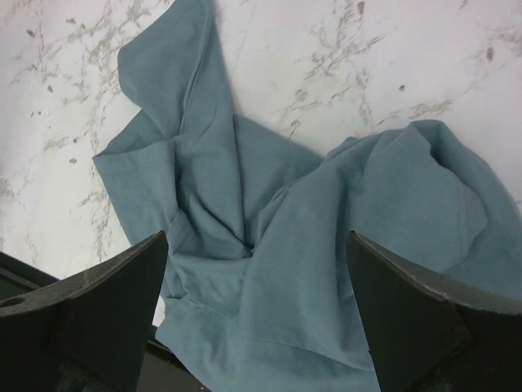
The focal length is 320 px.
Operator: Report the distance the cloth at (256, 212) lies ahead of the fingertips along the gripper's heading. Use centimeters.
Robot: 11.1 cm
